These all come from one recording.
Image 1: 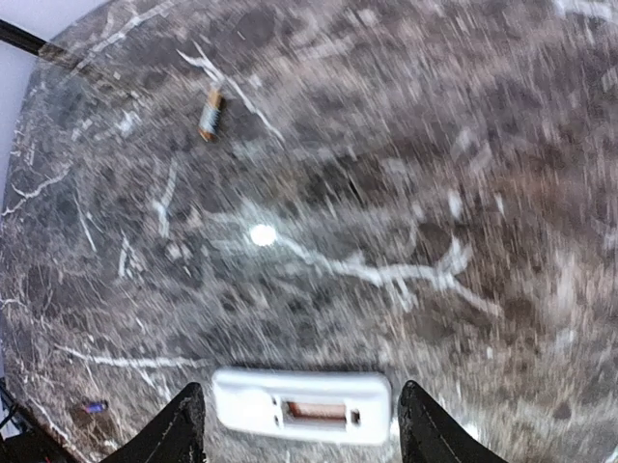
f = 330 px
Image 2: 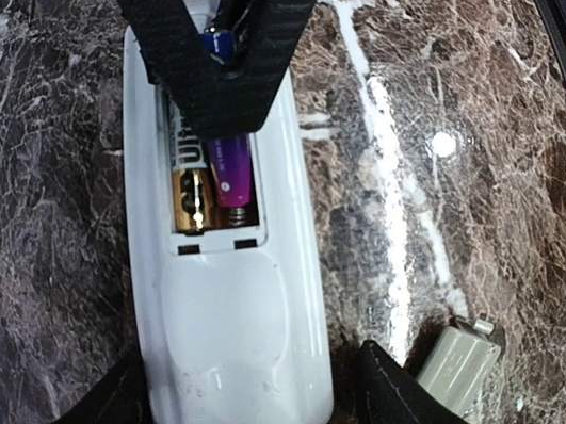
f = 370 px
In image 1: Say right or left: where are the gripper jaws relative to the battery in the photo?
right

